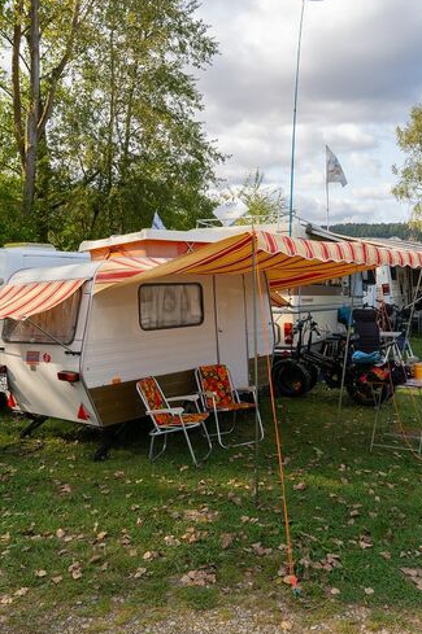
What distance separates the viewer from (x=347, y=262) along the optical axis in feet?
18.4

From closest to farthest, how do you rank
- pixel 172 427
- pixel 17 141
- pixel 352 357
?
pixel 172 427 < pixel 352 357 < pixel 17 141

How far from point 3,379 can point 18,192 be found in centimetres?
1045

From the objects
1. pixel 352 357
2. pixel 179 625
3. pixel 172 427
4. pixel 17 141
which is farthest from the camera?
pixel 17 141

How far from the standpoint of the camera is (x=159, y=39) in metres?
17.1

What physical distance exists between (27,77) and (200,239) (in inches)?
432

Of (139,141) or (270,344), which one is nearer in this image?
(270,344)

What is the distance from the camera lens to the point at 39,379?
642 cm

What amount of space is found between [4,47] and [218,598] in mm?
17287

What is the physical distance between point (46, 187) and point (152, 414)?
13926 millimetres

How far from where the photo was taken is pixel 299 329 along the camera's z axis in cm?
993

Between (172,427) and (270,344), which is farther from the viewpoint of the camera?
(270,344)

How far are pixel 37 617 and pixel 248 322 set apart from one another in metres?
5.24

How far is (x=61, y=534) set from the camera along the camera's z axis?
15.0 feet

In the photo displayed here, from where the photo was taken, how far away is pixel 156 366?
6679 mm

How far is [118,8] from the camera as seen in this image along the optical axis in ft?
52.5

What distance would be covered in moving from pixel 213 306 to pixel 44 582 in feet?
13.9

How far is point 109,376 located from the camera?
6.12 m

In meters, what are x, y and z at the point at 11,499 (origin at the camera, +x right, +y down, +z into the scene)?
(-1.77, 1.63, 5.30)

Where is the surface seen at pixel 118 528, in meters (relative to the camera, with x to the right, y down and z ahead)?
(-0.72, 1.66, 4.66)

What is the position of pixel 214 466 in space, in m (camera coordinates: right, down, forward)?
(0.04, 1.52, 5.98)

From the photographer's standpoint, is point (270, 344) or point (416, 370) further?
point (270, 344)

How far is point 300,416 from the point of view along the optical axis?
805 centimetres
